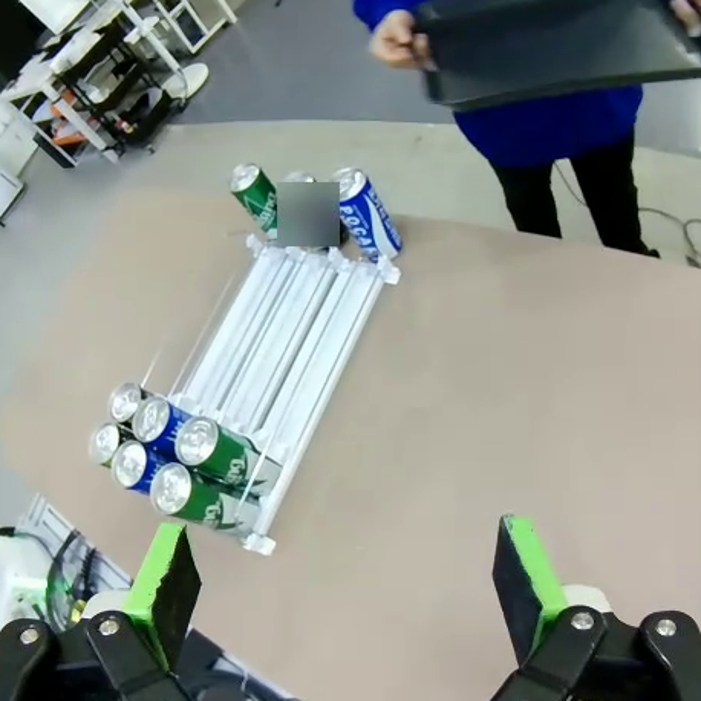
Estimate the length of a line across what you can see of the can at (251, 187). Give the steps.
Physical size ~ 8.9 cm
Opposite edges: (235, 167), (276, 217)
Size in pixels = sqrt((276 - 235)**2 + (217 - 167)**2) = 65 px
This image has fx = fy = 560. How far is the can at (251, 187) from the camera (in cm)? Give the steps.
Depth = focal length * physical size / size in pixels = 560 * 8.9 / 65 = 76.7 cm
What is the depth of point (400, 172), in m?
2.010
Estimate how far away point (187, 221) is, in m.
0.929
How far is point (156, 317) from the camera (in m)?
0.852
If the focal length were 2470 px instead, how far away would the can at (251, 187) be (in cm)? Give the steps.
Depth = focal length * physical size / size in pixels = 2470 * 8.9 / 65 = 338.2 cm
